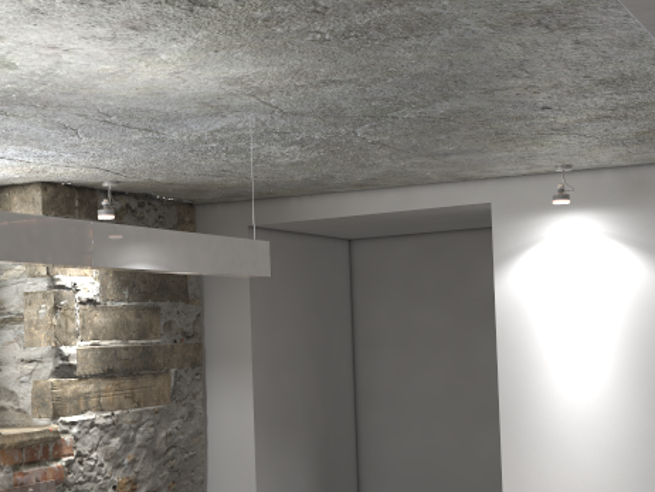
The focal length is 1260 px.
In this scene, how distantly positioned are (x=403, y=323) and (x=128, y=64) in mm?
4632

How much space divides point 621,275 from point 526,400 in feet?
2.34

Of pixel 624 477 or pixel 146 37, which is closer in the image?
pixel 146 37

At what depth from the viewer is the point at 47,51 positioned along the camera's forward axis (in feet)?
9.89

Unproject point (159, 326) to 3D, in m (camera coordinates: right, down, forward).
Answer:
(-0.84, 0.40, 6.23)

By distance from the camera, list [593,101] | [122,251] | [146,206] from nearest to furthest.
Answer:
[122,251] < [593,101] < [146,206]

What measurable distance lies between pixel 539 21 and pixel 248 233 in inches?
146

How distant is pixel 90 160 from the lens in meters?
4.89

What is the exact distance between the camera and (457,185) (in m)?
6.12

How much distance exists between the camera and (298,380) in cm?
702

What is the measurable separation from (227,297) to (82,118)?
2736 millimetres

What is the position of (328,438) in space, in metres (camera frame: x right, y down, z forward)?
(0.00, 1.13, 7.34)

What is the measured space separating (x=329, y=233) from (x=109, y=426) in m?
2.05

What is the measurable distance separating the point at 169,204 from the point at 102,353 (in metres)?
0.99

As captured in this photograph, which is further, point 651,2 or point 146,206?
point 146,206

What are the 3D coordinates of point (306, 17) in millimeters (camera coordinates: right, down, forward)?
(-48, -508, 2831)

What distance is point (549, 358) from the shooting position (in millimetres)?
5904

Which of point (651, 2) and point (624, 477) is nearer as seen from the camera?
point (651, 2)

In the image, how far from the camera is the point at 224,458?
21.5 feet

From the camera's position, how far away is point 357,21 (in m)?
2.90

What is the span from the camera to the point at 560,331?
5.89 meters

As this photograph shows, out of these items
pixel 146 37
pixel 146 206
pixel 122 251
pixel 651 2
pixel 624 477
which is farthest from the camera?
pixel 146 206

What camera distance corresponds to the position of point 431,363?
756cm
